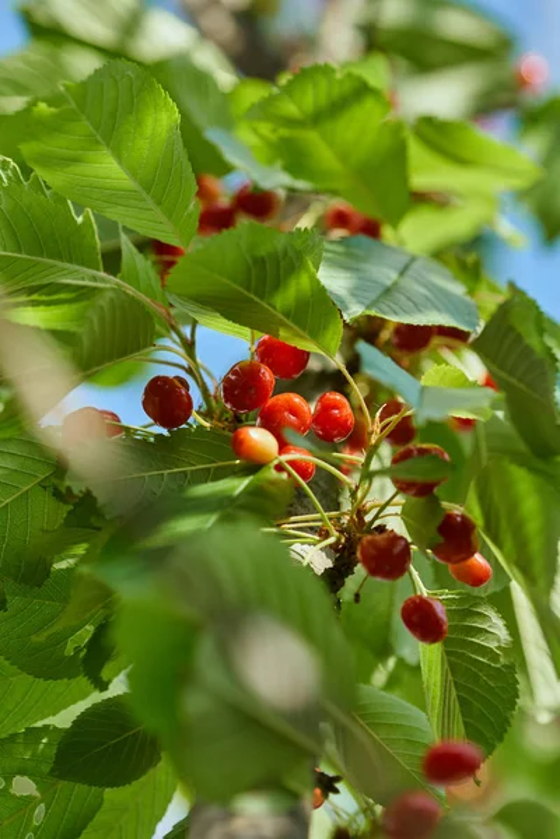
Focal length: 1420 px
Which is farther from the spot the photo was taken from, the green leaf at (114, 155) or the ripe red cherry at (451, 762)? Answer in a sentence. When the green leaf at (114, 155) and the ripe red cherry at (451, 762) are compared by camera distance, the farther is the green leaf.
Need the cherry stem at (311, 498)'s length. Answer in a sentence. The estimate for the length of the cherry stem at (311, 498) is 3.7 cm.
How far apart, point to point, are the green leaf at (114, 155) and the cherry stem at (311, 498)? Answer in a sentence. Measured point to point, the green leaf at (114, 155) and the cherry stem at (311, 498) are 17.3 cm apart.
